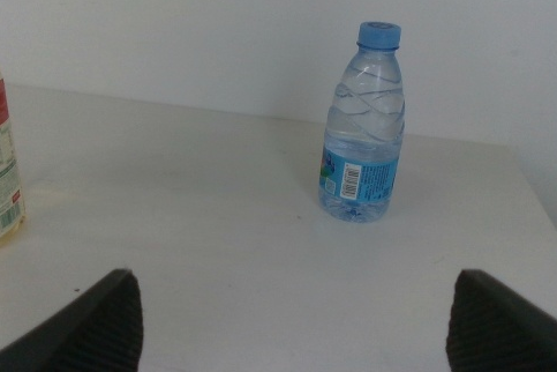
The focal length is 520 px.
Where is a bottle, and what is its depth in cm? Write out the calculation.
Position in the image: (362, 136)
Edges: (348, 219), (383, 22)
Span in pixels = sqrt((383 - 348)**2 + (219 - 22)**2) = 200 px
Actual span ~ 16.9 cm
Depth = focal length * actual span / span in pixels = 520 * 16.9 / 200 = 43.9 cm
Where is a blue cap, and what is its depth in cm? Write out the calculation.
Position in the image: (378, 32)
Edges: (359, 35), (399, 35)
Span in pixels = 399 - 359 = 40 px
Actual span ~ 2.9 cm
Depth = focal length * actual span / span in pixels = 520 * 2.9 / 40 = 37.7 cm
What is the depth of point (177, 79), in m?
0.66
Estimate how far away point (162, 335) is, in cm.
32.7
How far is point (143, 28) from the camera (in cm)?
63.0
